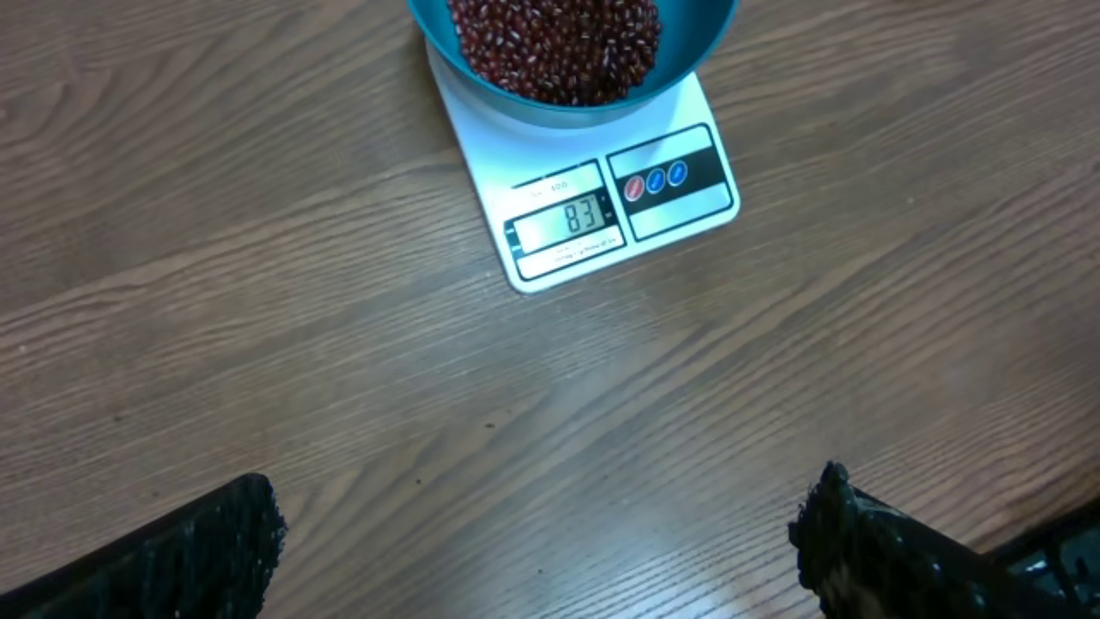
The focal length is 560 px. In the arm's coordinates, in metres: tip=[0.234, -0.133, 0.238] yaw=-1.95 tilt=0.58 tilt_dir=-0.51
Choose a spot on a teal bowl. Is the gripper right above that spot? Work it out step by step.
Teal bowl: pixel (705, 31)
Where the gripper would land: (514, 413)
Offset right in the image ≈ 0.090 m
Offset up in the image ≈ 0.195 m
Image right, in the arm's axes = (cos(yaw), sin(yaw)) = (cos(-1.95), sin(-1.95)) = (-0.370, -0.929)
Image up, in the arm's axes = (-sin(yaw), cos(yaw)) = (0.929, -0.370)
Move = offset right × image right + offset up × image up = 0.090 × (-0.370, -0.929) + 0.195 × (0.929, -0.370) = (0.148, -0.156) m
Target = tip + move = (0.234, -0.133) + (0.148, -0.156) = (0.382, -0.289) m
Length of the move = √(0.148² + (-0.156)²) = 0.215 m
Lined up (within 0.02 m)? 0.215 ≥ 0.02, so no
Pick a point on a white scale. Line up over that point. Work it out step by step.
White scale: pixel (602, 191)
Where the gripper would land: (514, 413)
Offset right in the image ≈ 0.049 m
Offset up in the image ≈ 0.133 m
Image right, in the arm's axes = (cos(yaw), sin(yaw)) = (cos(-1.95), sin(-1.95)) = (-0.370, -0.929)
Image up, in the arm's axes = (-sin(yaw), cos(yaw)) = (0.929, -0.370)
Move = offset right × image right + offset up × image up = 0.049 × (-0.370, -0.929) + 0.133 × (0.929, -0.370) = (0.105, -0.095) m
Target = tip + move = (0.234, -0.133) + (0.105, -0.095) = (0.339, -0.228) m
Length of the move = √(0.105² + (-0.095)²) = 0.142 m
Already lined up (within 0.02 m)? 0.142 ≥ 0.02, so no
